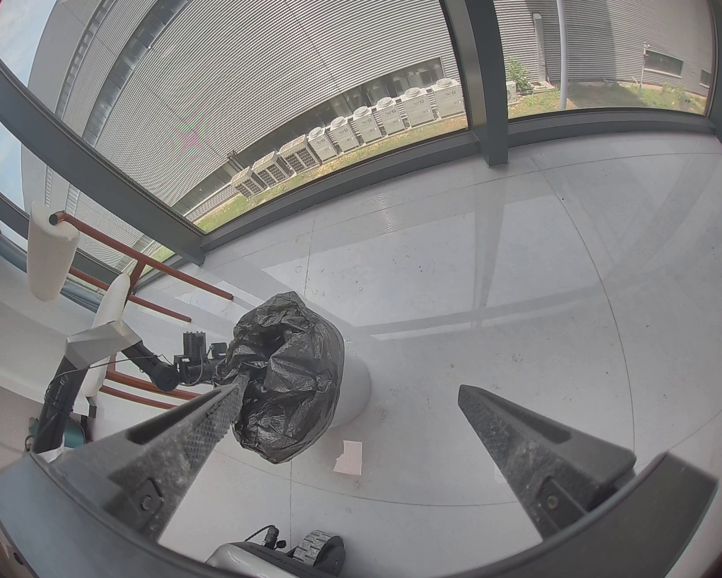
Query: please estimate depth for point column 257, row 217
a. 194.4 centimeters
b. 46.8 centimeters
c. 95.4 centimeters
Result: c.
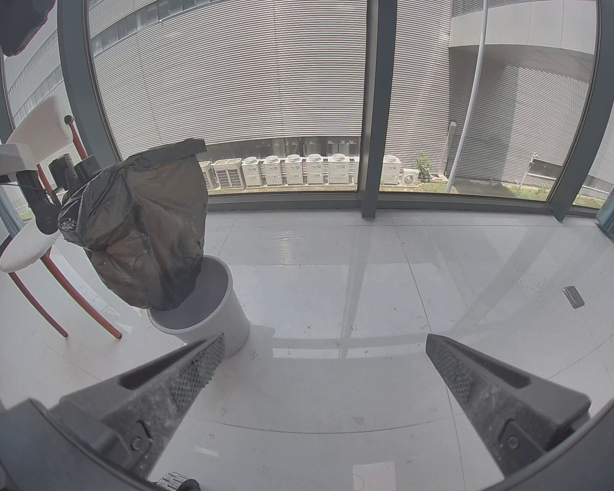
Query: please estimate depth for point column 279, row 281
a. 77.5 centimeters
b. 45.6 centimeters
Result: a.
